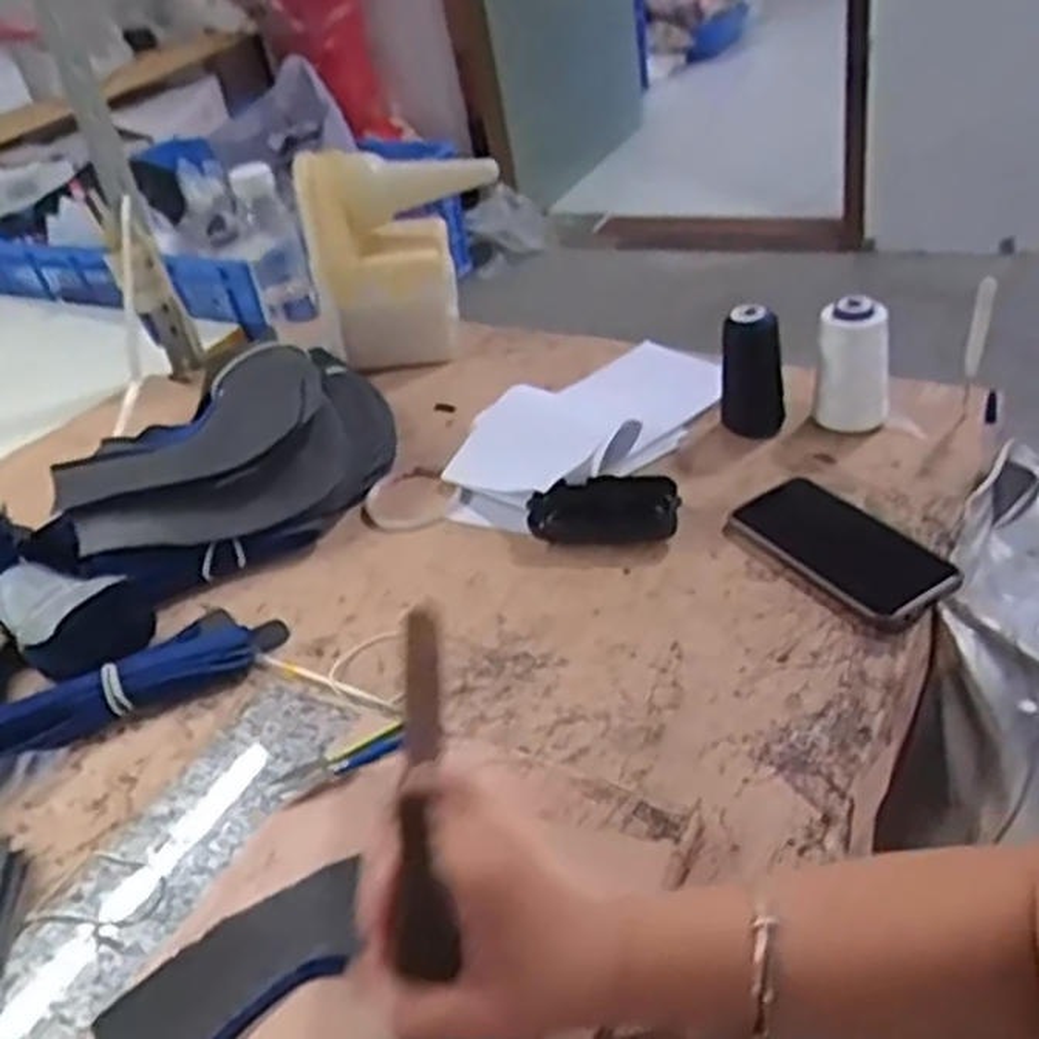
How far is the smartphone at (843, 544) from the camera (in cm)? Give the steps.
Edge pixels: (756, 496), (930, 605)
Real span parallel to the image plane ≈ 14.2 cm
Span in pixels = √((930 - 756)² + (605 - 496)²) = 205 px
Focal length ≈ 1000 px
Distance from the camera = focal length · real span / span in pixels = 1000 · 14.2 / 205 = 69.3 cm
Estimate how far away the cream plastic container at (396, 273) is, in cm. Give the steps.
Edge pixels: (376, 155), (376, 370)
Real span parallel to the image plane ≈ 21.4 cm
Span in pixels = 370 - 155 = 215 px
Distance from the camera = focal length · real span / span in pixels = 1000 · 21.4 / 215 = 99.5 cm
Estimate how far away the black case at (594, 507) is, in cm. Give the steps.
Edge pixels: (527, 510), (677, 510)
Real span parallel to the image plane ≈ 11.3 cm
Span in pixels = 677 - 527 = 150 px
Distance from the camera = focal length · real span / span in pixels = 1000 · 11.3 / 150 = 75.3 cm
